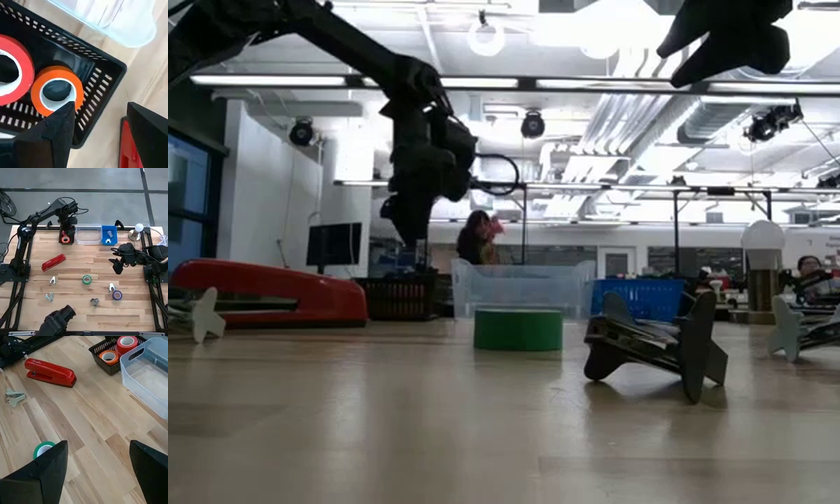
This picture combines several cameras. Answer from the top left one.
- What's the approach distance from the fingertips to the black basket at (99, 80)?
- Counting only the direction the gripper points, the black basket at (99, 80) is ahead of the jaw tips by 0.08 m.
